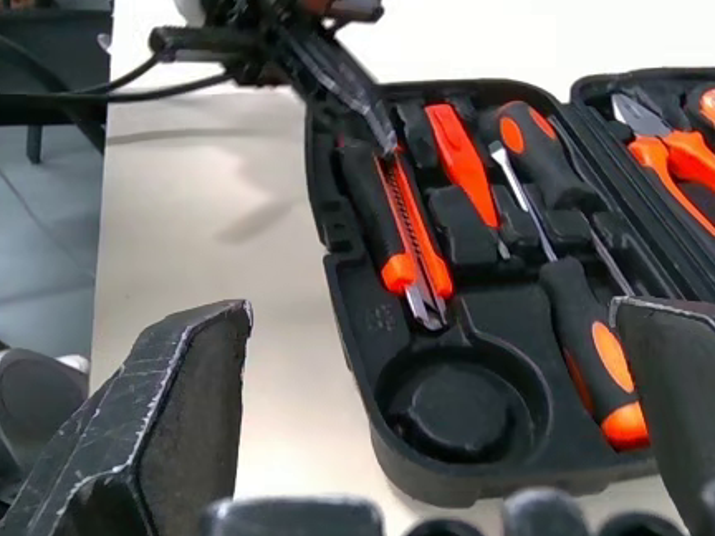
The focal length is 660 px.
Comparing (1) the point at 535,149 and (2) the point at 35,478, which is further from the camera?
(1) the point at 535,149

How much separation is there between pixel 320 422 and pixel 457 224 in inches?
4.37

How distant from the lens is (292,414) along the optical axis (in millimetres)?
244

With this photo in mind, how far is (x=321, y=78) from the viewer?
11.41 inches

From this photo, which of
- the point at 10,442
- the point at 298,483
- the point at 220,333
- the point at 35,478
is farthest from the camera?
the point at 10,442

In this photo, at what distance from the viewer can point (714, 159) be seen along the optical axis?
32.7 centimetres

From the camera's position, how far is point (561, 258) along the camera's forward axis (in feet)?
0.919

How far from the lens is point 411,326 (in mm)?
253

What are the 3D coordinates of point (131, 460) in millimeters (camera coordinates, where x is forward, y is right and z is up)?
(59, -21, -18)

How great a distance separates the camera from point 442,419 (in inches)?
8.71

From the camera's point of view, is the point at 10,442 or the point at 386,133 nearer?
the point at 386,133

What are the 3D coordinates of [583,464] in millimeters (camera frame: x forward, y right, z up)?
(206, 74, -64)

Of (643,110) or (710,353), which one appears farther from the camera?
(643,110)

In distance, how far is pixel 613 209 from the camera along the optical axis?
300mm

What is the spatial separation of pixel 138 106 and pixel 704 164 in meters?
0.323

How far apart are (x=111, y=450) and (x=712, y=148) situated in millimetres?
373

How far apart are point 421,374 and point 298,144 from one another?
0.623 feet

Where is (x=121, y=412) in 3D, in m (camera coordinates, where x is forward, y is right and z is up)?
(0.065, -0.023, -0.014)

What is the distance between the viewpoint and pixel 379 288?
26.9cm

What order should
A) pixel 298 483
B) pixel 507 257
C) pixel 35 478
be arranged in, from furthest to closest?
pixel 507 257, pixel 298 483, pixel 35 478

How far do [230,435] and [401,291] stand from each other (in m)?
0.181

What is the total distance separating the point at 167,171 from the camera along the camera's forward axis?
1.175ft

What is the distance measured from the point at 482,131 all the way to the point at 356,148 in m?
0.080
